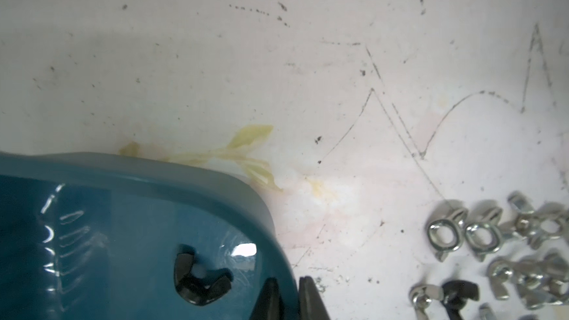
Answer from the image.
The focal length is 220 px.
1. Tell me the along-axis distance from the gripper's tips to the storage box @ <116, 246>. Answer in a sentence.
The gripper's remaining advance to be level with the storage box @ <116, 246> is 4.1 centimetres.
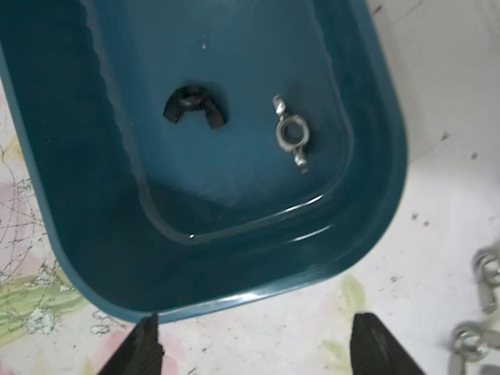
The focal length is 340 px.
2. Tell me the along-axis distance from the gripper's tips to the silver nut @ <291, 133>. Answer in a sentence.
The gripper's remaining advance to be level with the silver nut @ <291, 133> is 11.6 centimetres.
